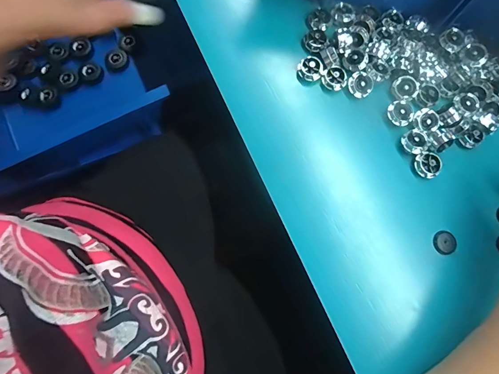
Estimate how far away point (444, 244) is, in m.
0.318
